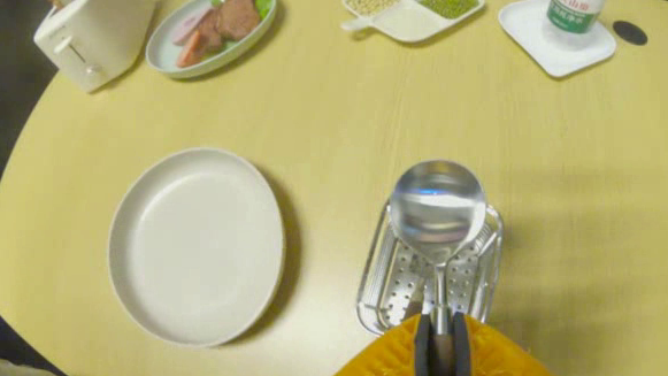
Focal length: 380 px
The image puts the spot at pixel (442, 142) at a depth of 36 cm.
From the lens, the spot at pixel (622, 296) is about 26 cm away.
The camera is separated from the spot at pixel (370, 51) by 44 cm.
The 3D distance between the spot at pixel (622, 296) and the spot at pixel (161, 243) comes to 47 cm.
